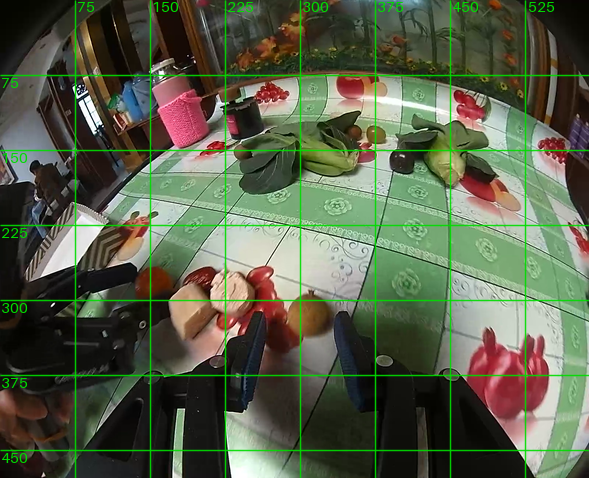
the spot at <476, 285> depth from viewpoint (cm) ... 12.5
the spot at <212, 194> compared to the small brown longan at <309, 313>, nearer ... small brown longan at <309, 313>
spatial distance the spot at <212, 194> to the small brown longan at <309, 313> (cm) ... 18.5
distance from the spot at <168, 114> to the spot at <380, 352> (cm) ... 46.2
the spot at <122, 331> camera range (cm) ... 9.3
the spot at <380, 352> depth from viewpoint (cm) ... 11.6
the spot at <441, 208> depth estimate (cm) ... 17.1
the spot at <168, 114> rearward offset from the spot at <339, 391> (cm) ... 19.2
